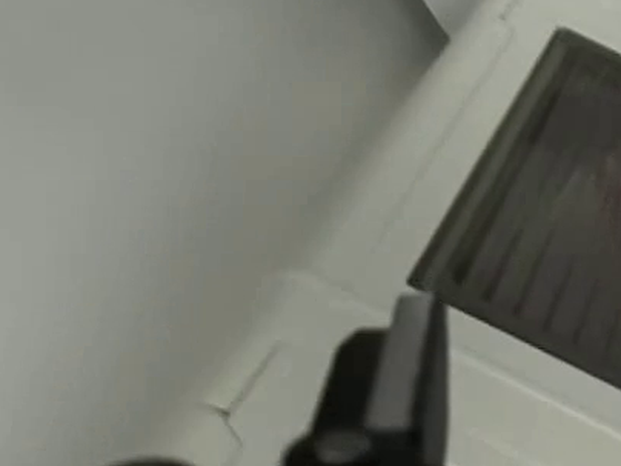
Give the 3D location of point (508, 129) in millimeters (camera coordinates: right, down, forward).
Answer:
(86, -45, 486)

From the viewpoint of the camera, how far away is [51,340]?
2.299 feet

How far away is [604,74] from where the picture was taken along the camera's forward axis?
538 mm

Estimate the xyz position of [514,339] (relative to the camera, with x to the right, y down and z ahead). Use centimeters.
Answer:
(7.2, 3.8, 39.6)

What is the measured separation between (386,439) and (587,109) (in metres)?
0.418

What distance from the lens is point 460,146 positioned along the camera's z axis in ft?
1.545

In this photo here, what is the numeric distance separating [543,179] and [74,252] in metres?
0.374

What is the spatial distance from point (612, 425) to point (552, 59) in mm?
222

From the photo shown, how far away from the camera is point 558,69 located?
20.87 inches

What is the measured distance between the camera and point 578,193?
467 millimetres

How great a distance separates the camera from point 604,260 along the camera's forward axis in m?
0.441

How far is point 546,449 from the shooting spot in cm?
36.2

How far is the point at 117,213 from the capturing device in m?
0.785

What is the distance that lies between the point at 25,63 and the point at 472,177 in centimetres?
51.4

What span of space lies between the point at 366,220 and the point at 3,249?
1.252ft

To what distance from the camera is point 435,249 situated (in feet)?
1.387

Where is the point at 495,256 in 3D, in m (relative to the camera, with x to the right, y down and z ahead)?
(0.071, 0.009, 0.430)
